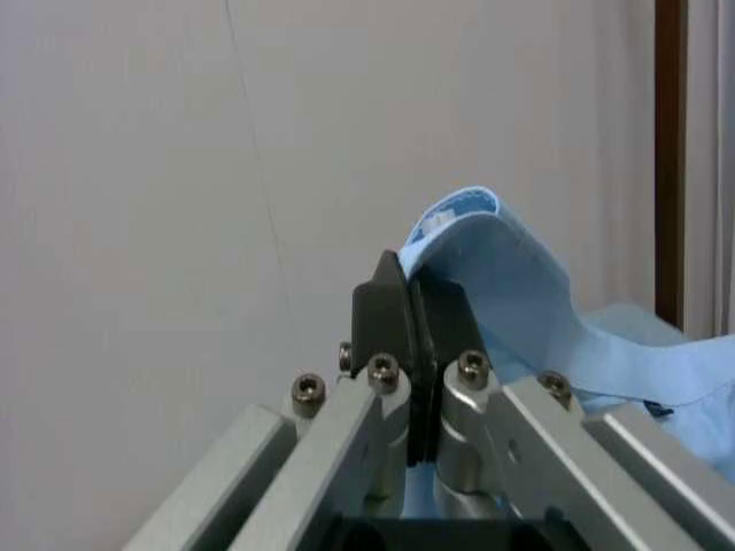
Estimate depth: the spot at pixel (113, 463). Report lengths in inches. Estimated at 21.0 in.
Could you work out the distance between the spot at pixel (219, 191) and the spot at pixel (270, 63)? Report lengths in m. ~0.157 m
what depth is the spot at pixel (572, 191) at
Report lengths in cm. Maybe 81.4 cm.
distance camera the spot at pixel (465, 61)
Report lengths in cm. 66.3 cm or so.
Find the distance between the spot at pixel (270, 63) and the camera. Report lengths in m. Its depth is about 0.538 m.
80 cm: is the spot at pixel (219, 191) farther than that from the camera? nope
